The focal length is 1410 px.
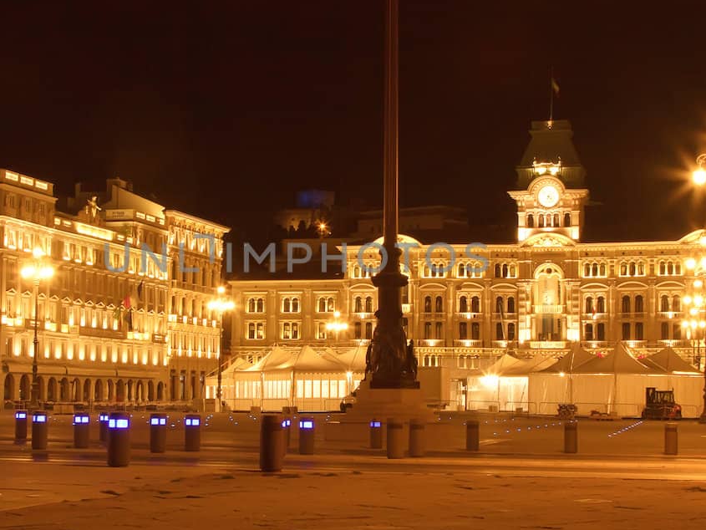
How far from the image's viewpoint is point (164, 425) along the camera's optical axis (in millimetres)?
30508

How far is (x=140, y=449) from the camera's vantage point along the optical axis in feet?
106

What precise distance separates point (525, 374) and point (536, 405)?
306 inches

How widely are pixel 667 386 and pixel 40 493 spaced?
185ft

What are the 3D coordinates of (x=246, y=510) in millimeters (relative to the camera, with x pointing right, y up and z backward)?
(-1216, -2786, -15986)

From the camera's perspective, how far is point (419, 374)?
71004mm

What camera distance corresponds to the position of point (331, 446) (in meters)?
32.9

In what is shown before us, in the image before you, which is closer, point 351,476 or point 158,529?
point 158,529

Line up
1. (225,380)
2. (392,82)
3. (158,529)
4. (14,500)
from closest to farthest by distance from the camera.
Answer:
(158,529)
(14,500)
(392,82)
(225,380)

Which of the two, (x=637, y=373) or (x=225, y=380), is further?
(x=225, y=380)

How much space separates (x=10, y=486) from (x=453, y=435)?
14.9m

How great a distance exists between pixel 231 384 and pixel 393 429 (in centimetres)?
4603

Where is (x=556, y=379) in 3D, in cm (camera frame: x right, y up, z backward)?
(1058, -597, -7382)

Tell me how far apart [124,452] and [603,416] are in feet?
184

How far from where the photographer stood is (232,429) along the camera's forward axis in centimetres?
4929

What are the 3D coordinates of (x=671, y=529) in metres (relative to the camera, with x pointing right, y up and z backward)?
(3.22, -2.68, -14.43)

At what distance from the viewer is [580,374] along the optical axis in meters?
66.6

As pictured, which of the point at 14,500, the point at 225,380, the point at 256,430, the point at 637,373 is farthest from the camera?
the point at 225,380

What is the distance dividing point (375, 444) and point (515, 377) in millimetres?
49726

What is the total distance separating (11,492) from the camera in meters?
18.0

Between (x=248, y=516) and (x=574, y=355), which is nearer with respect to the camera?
(x=248, y=516)

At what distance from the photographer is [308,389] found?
74.0 metres

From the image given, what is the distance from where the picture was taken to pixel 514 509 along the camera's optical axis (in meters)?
16.6
